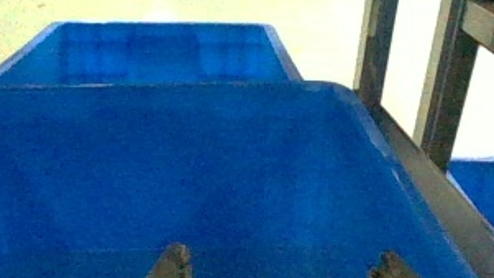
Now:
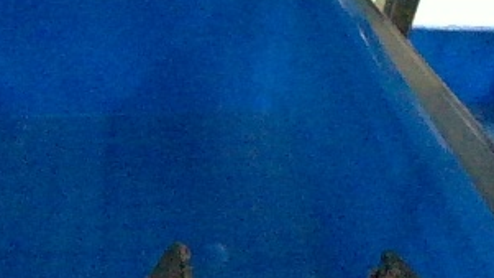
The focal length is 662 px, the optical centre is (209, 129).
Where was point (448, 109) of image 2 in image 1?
[488, 242]
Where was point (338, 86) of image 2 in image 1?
[375, 222]
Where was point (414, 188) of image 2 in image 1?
out of view
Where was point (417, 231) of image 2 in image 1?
out of view
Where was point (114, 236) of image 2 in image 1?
out of view
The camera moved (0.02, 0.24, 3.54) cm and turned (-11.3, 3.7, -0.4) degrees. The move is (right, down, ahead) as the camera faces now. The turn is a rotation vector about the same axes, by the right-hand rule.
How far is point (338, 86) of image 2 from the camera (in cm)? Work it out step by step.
Same point in image 1: (375, 222)
Lens distortion: small
Corrected for the turn = (375, 222) rotated by (11.3, -3.7, 0.4) degrees = (329, 91)
Parallax in x = 329 − 338 = -9 px, too small to triangulate
Estimated depth ≈ 41.6 cm
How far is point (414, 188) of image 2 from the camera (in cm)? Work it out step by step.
Same point in image 1: out of view, so can't triangulate
Estimated depth ≈ 29.8 cm
